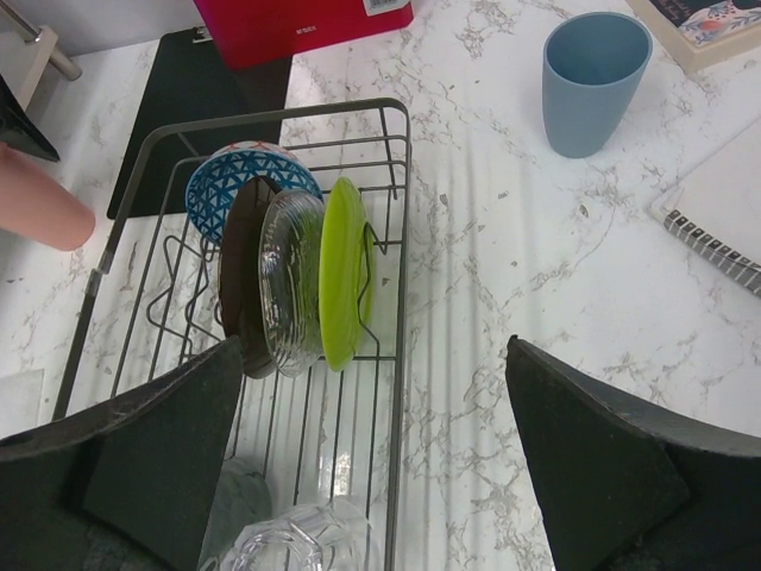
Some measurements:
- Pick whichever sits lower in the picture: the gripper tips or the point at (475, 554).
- The point at (475, 554)
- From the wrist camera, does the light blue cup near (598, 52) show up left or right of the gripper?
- Right
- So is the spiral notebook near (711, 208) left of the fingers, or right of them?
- Right
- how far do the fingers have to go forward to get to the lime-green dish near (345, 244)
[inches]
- 6in
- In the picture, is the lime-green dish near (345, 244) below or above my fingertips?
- Above
